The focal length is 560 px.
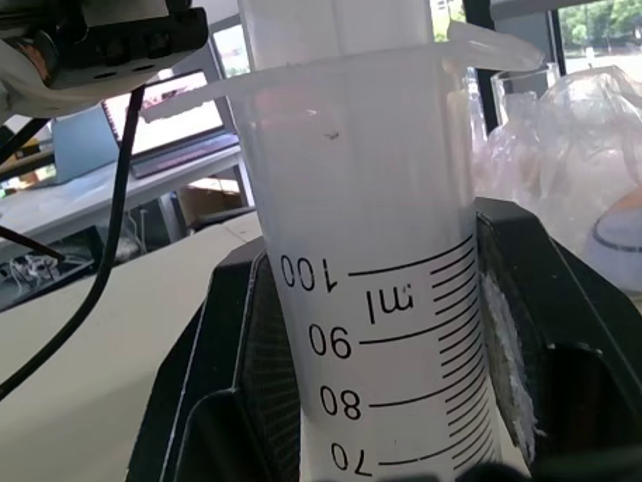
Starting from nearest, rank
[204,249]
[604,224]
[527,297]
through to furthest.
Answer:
[527,297] → [604,224] → [204,249]

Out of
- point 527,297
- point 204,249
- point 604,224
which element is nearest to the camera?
point 527,297

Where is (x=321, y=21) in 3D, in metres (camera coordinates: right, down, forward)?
(0.000, -0.027, 0.068)

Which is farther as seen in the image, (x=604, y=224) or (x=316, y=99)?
(x=604, y=224)

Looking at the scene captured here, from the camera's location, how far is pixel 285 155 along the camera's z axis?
7.1cm

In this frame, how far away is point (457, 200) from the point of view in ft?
0.244

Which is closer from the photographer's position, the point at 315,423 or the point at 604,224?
the point at 315,423

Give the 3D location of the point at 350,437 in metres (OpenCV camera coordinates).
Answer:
(0.004, 0.029, 0.083)

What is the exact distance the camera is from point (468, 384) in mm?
82

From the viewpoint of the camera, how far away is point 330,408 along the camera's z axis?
8.2 centimetres

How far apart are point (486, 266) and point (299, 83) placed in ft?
0.120

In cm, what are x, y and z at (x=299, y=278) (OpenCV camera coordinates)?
(-0.3, 0.5, 7.6)

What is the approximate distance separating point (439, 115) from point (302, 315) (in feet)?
0.107

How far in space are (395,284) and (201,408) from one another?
2.8 cm

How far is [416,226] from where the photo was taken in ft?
0.234

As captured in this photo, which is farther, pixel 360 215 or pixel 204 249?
pixel 204 249

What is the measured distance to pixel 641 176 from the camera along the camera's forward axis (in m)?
0.329

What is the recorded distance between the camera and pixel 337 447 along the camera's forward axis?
3.34 inches

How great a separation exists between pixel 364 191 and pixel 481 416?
0.042 metres

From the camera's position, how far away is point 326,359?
79 mm

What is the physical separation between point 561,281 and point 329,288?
0.029 metres

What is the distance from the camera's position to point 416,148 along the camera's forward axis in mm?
69

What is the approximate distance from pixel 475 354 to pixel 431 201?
2.5 centimetres
